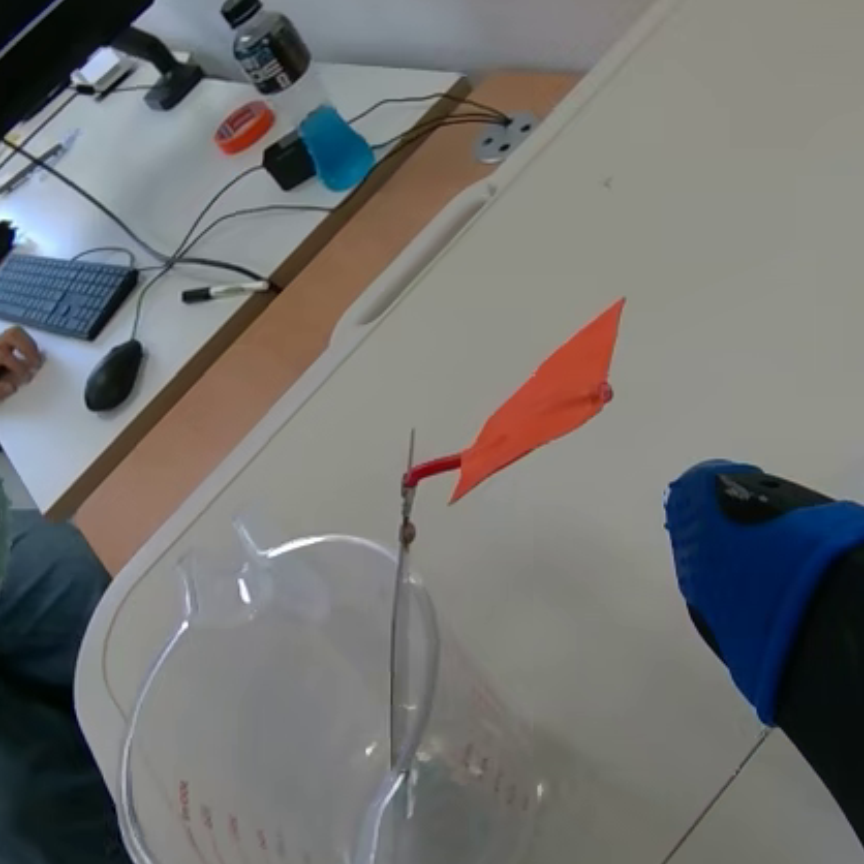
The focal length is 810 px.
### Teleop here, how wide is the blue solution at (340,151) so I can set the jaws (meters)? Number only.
0.057

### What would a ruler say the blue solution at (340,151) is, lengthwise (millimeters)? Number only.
89

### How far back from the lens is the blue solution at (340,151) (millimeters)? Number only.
906

